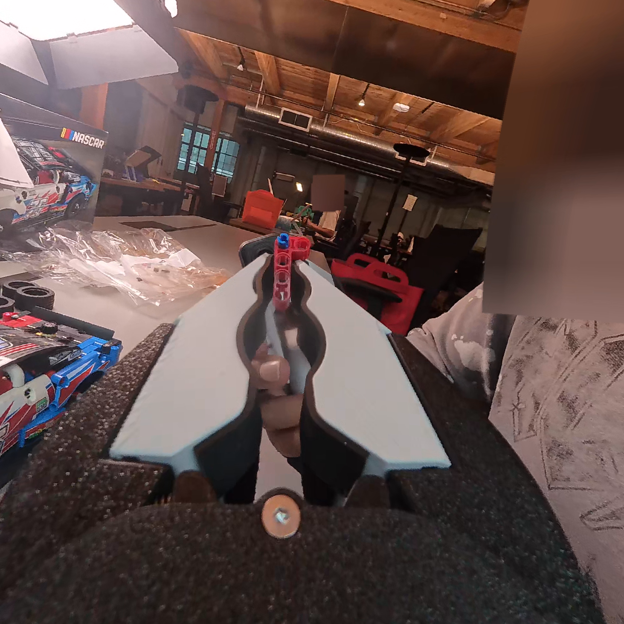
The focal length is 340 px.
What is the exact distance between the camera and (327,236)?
3.795 metres

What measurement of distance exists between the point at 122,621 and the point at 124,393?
41 mm

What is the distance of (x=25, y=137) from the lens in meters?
0.492

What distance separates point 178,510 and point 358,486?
0.030 m

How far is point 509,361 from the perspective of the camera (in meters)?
0.327

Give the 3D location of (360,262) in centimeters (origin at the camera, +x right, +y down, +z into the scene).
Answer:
(22.6, -24.1, 167.2)

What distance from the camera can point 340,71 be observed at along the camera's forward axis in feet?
12.592

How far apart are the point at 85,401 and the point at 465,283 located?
3.818 m

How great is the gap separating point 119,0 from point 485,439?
1.809 ft

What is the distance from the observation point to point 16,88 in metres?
0.492

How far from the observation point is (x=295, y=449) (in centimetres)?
22.6

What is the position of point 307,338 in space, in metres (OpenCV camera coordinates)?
(-0.002, 0.008, 0.102)

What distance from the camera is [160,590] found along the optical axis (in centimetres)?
4.4

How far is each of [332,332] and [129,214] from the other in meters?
4.140

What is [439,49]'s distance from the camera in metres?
3.546

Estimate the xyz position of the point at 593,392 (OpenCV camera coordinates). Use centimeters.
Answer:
(17.8, 5.0, 24.0)

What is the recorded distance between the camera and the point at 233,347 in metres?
0.088
